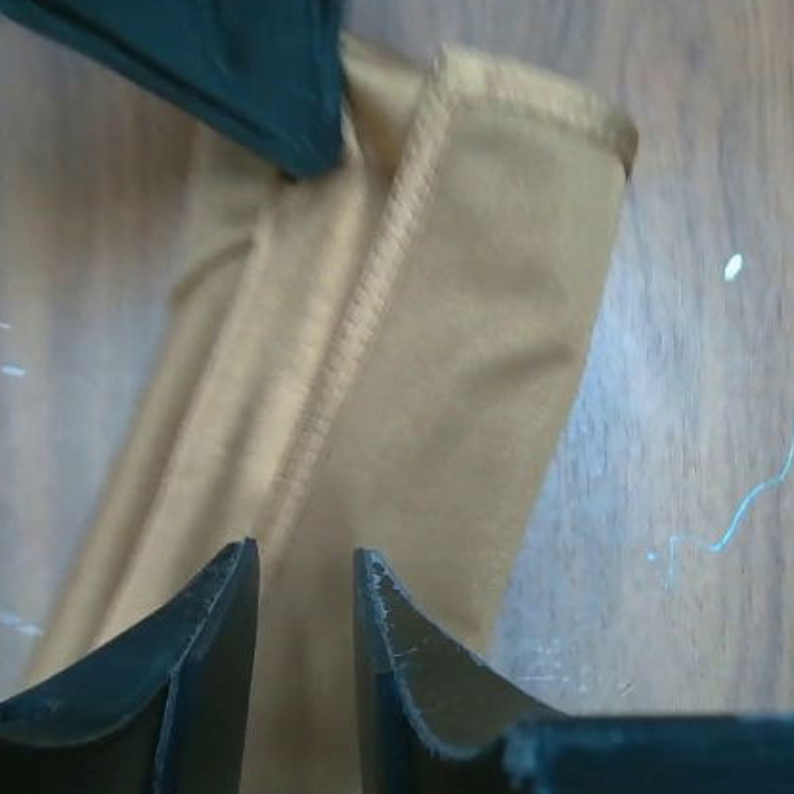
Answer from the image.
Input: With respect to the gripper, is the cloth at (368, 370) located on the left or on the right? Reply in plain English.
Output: Aligning the TCP with the cloth at (368, 370) requires a shift to the right.
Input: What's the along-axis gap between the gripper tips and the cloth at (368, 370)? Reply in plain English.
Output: Counting only the direction the gripper points, the cloth at (368, 370) is ahead of the jaw tips by 3.8 cm.
